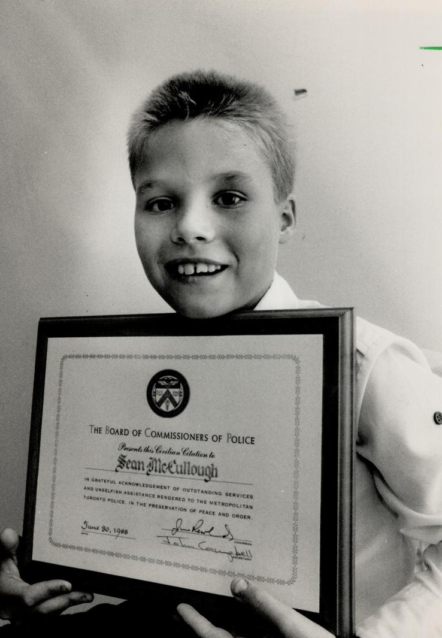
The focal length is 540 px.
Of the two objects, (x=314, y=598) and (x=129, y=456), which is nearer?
(x=314, y=598)

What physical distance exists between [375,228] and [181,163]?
202 millimetres

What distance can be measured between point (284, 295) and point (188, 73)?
0.27 m

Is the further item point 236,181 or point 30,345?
point 30,345

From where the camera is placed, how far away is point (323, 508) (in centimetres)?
45

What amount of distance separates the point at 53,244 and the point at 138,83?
22cm

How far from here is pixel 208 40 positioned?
60cm

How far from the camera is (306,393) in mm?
467

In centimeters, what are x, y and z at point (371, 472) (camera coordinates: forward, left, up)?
(53, -15, -15)

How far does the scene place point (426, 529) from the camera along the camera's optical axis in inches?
19.9

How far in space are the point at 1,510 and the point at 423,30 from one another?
2.44 ft

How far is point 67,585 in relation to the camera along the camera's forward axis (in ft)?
1.80

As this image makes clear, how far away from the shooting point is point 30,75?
2.26 ft

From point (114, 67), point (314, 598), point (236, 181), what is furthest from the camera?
point (114, 67)

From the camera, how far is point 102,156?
657 mm

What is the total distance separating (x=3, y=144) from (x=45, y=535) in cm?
49

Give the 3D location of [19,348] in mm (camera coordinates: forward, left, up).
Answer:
(721, 271, -40)

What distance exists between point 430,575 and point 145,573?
268 mm

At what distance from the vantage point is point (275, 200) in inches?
21.8

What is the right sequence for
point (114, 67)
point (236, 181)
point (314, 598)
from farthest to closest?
point (114, 67)
point (236, 181)
point (314, 598)

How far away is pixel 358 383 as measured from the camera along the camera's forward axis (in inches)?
19.6

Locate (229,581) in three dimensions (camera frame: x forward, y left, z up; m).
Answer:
(0.48, -0.01, -0.23)

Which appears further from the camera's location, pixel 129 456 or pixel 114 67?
pixel 114 67
